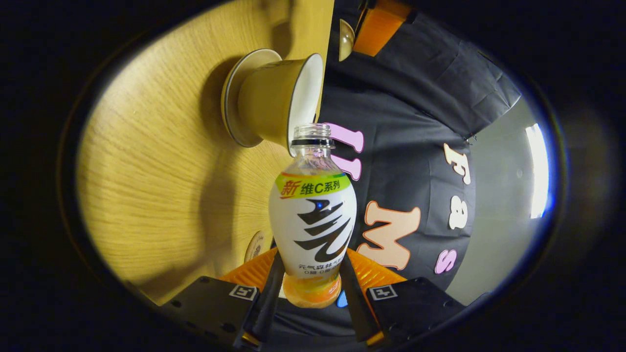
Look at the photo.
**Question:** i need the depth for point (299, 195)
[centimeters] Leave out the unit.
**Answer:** 8

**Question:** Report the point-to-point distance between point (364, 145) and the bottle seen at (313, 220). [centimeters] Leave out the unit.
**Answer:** 68

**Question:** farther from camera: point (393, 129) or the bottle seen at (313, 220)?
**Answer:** point (393, 129)

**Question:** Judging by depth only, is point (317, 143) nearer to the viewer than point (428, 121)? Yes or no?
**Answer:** yes

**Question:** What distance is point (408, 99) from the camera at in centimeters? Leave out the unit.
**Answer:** 68

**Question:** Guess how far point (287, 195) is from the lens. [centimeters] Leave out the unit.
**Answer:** 8

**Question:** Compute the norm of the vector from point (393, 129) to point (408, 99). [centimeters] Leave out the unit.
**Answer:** 26

